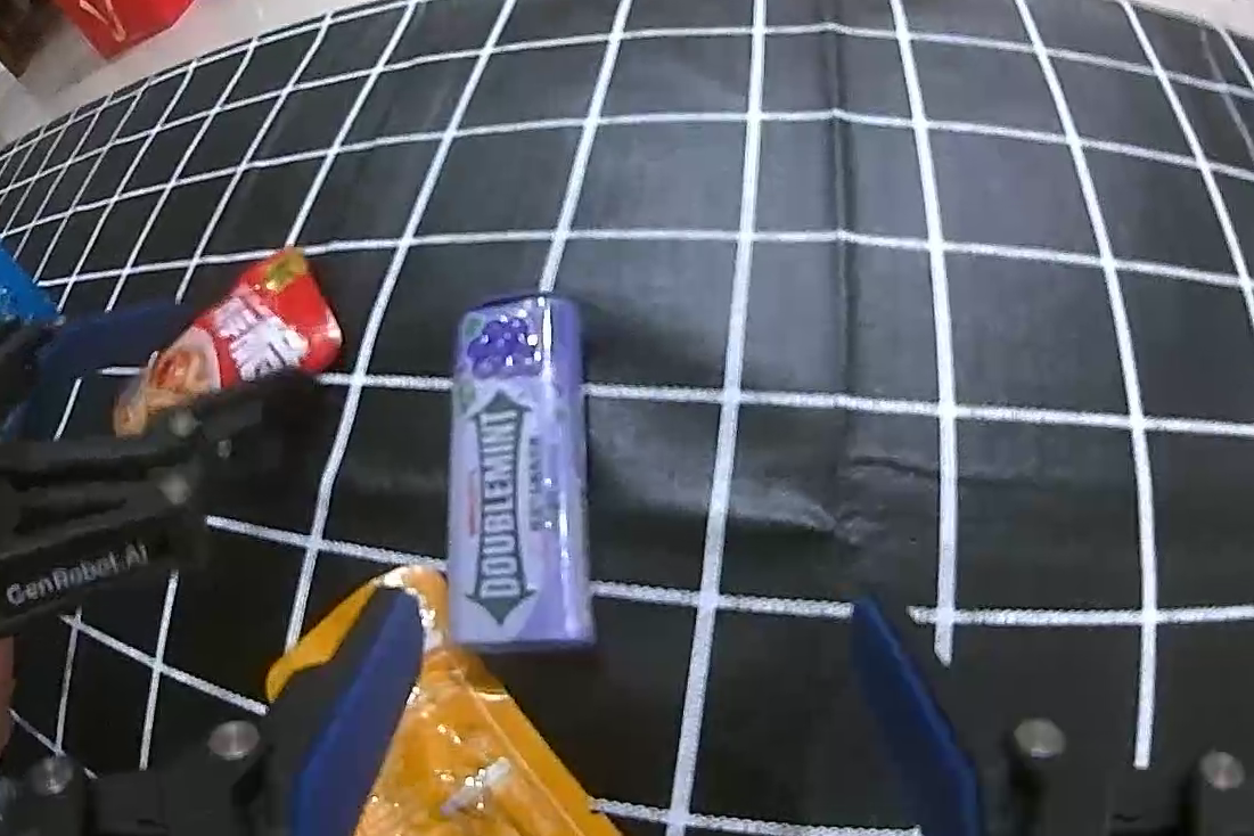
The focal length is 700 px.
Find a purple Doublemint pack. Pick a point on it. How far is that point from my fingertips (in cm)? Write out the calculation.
Where the fingertips would meet: pixel (641, 604), depth ≈ 12.9 cm
Purple Doublemint pack: pixel (519, 469), depth ≈ 14.1 cm
Forward = object depth - fingertip depth = 14.1 - 12.9 = 1.2 cm
Right of the fingertips ≈ -2.5 cm
Down from the fingertips ≈ -2.5 cm
Total distance = √(forward² + right² + down²) = √(1.2² + (-2.5)² + (-2.5)²) = 3.7 cm
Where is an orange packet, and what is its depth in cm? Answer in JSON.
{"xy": [472, 787], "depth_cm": 12.7}
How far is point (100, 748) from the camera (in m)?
0.151
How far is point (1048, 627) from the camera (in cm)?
12.5
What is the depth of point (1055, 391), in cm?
14.5
